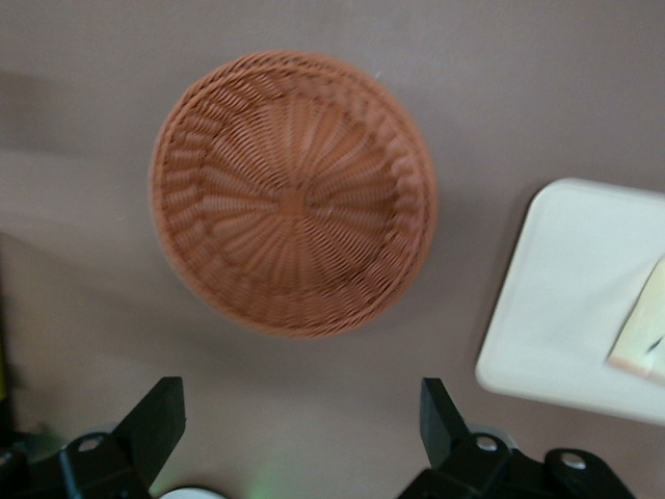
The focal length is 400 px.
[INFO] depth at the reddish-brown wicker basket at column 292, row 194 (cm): 45
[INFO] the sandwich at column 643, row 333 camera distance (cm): 47
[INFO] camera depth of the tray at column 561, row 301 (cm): 47
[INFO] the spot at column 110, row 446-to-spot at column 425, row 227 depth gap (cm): 29
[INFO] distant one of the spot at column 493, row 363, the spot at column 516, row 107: spot at column 493, row 363
